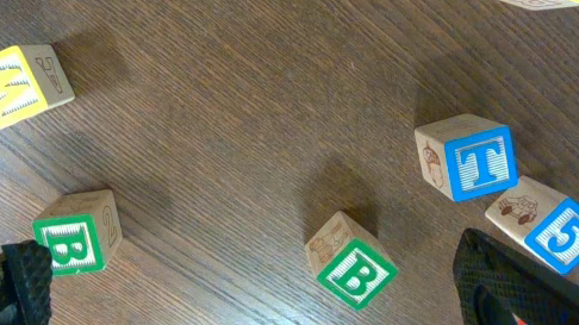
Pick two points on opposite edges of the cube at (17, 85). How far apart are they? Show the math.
Physical size ≈ 3.0 cm
Edge pixels: (2, 51), (31, 115)
Size in the image = √((31 - 2)² + (115 - 51)²) = 70 px
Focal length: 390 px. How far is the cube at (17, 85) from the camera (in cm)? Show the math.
Distance = focal length × physical size / size in the image = 390 × 3.0 / 70 = 16.7 cm
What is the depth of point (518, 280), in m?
0.069
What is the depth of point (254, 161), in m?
0.207
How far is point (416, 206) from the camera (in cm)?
21.2
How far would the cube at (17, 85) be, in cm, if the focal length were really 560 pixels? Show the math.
Distance = focal length × physical size / size in the image = 560 × 3.0 / 70 = 24.0 cm
